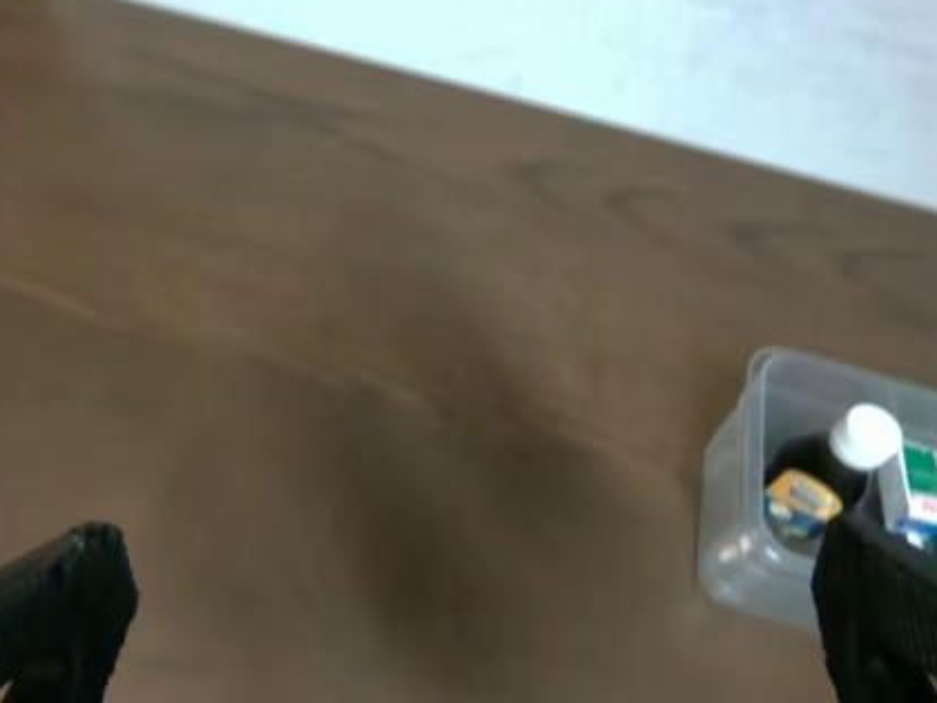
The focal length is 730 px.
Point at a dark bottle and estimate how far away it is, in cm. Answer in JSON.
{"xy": [824, 465], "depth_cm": 40.4}
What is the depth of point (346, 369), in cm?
49.7
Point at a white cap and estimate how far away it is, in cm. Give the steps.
Position in the image: (864, 438)
Opposite edges: (843, 461), (889, 415)
Size in the image = √((889 − 843)² + (461 − 415)²) = 65 px
Actual size ≈ 3.4 cm
Depth = focal length × actual size ÷ size in the image = 730 × 3.4 ÷ 65 = 38.2 cm
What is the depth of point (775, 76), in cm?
62.0
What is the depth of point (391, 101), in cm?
67.4
